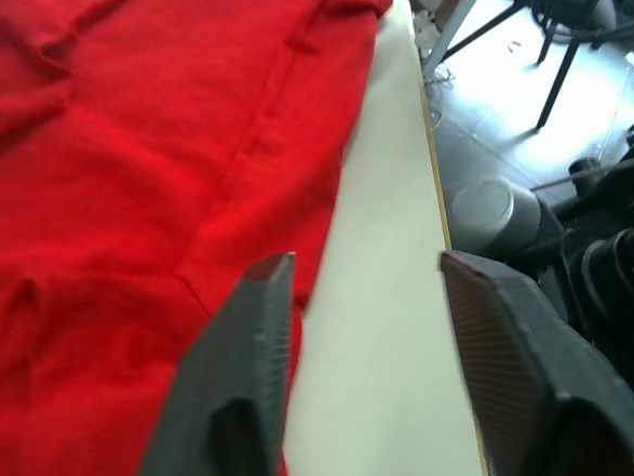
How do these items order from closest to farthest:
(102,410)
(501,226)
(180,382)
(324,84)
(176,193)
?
(180,382)
(102,410)
(176,193)
(324,84)
(501,226)

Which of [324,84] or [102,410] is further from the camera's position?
[324,84]

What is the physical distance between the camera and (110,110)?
0.213m

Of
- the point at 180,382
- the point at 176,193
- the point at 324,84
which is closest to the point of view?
the point at 180,382

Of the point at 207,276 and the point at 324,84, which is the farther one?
the point at 324,84

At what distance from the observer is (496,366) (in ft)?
0.227

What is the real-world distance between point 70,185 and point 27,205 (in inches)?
0.72

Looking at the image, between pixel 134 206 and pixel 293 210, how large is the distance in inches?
2.76

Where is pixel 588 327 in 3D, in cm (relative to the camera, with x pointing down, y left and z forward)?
(7.5, -22.8, 35.4)

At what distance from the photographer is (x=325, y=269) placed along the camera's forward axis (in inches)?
7.76

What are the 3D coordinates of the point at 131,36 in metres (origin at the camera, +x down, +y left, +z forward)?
(-0.118, 0.109, 0.246)

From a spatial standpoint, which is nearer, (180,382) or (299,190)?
(180,382)

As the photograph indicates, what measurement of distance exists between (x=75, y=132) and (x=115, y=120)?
0.065 ft

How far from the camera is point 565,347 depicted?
0.061 m

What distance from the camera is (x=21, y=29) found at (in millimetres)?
219

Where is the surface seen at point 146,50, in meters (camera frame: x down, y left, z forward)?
(-0.108, 0.099, 0.243)

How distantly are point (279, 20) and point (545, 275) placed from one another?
32.0cm

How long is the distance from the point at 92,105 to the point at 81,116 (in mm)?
10

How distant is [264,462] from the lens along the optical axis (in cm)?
6.2

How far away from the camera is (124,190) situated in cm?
18.8

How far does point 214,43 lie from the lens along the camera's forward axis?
0.844ft

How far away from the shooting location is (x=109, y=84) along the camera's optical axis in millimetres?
222

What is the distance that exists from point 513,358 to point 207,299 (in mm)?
122
